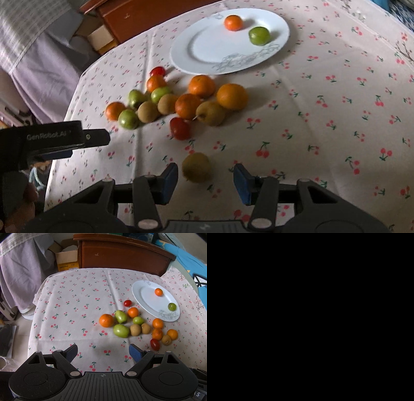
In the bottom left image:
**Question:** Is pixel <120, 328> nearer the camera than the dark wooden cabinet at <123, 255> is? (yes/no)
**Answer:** yes

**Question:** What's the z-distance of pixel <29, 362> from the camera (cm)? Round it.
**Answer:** 6 cm or so.

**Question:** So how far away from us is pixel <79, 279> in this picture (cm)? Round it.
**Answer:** The depth is 33 cm.

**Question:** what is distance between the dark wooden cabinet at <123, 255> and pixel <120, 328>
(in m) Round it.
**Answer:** About 0.34 m.

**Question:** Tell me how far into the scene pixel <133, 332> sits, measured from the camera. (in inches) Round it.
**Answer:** Roughly 8 in.

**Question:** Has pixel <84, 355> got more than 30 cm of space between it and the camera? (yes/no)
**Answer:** no

